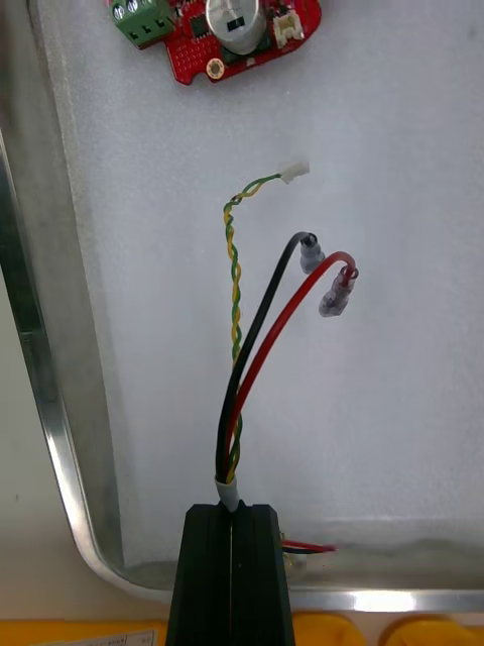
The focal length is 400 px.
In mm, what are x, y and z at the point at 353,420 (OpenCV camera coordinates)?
(53, 43, 176)

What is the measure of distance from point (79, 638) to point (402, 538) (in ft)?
0.643

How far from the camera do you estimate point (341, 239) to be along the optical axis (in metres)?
0.154

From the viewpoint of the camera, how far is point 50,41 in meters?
0.141

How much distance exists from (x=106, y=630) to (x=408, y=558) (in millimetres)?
181

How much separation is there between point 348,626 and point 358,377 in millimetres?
154

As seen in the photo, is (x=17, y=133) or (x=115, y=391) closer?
(x=17, y=133)

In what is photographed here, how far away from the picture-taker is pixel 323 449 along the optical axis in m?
0.181

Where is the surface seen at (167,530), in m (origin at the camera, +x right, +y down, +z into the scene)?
(-0.033, 0.104, 0.198)

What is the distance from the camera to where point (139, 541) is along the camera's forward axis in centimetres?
19.0

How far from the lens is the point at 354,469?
18.3 cm

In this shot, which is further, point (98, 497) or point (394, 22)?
point (98, 497)

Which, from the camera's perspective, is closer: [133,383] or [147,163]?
[147,163]

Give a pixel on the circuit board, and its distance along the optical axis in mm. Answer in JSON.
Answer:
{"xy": [217, 30], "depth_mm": 116}

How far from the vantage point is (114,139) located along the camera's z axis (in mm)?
149

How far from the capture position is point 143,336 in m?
0.172

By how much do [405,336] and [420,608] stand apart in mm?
119

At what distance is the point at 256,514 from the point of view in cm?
9.9
